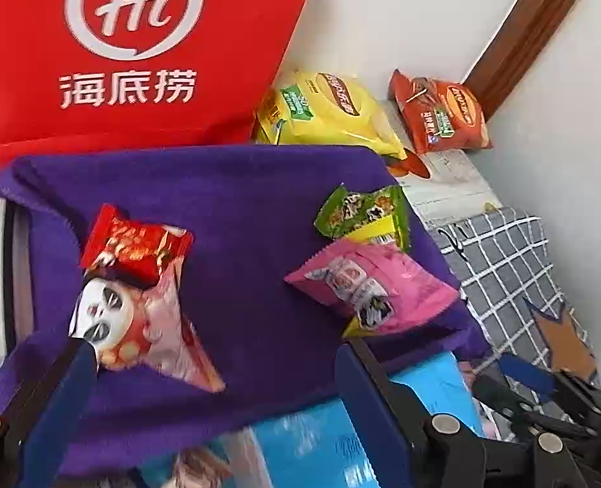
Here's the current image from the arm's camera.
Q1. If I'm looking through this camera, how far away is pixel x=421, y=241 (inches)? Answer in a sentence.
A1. Pixel x=421, y=241 lies at roughly 13.7 in from the camera.

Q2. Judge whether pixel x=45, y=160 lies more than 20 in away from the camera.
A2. nope

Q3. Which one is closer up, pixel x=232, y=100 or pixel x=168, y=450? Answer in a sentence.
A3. Between pixel x=232, y=100 and pixel x=168, y=450, the one more in the foreground is pixel x=168, y=450.

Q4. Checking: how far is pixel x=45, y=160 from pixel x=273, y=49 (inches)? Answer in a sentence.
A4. Measured point to point, pixel x=45, y=160 and pixel x=273, y=49 are 7.2 in apart.

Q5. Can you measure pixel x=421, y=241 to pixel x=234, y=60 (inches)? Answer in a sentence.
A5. Measured in 3D, the distance from pixel x=421, y=241 to pixel x=234, y=60 is 8.6 in.

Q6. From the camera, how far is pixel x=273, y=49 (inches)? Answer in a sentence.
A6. Relative to the camera, pixel x=273, y=49 sits at a depth of 10.3 in.

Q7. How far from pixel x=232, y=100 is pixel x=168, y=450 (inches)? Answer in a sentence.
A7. Pixel x=168, y=450 and pixel x=232, y=100 are 9.6 in apart.

